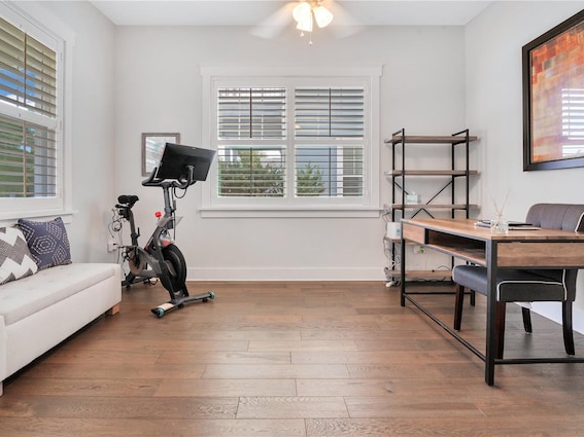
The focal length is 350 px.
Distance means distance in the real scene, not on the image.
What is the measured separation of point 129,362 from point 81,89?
276 centimetres

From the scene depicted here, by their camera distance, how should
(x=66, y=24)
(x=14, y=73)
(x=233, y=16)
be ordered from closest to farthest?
(x=14, y=73) < (x=66, y=24) < (x=233, y=16)

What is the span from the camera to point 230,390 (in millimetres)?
1822

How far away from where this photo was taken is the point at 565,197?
103 inches

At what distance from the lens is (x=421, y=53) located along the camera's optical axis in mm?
4060

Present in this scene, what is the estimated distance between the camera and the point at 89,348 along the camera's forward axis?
235 centimetres

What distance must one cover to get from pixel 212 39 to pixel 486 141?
3238 millimetres

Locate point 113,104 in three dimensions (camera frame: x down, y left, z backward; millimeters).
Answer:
(-1311, 2039, -4125)

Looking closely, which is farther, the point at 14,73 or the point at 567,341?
the point at 14,73

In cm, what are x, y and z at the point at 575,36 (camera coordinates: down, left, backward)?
(-131, -204, -249)

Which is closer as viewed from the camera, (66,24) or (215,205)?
(66,24)

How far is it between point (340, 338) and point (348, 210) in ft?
6.26

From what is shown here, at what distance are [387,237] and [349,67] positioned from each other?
2.00m

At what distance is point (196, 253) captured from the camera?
13.7 feet

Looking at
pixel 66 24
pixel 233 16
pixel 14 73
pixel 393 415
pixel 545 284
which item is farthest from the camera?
pixel 233 16

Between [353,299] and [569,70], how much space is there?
8.22 ft

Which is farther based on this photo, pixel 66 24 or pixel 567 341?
pixel 66 24

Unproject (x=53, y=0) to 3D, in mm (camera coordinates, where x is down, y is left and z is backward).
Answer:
(-1877, 2051, -3109)

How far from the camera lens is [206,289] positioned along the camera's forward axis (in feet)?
12.4

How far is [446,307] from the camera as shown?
309 cm

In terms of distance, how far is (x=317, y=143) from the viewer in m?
4.12

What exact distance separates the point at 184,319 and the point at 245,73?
2.78 meters

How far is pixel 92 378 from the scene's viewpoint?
1955 mm
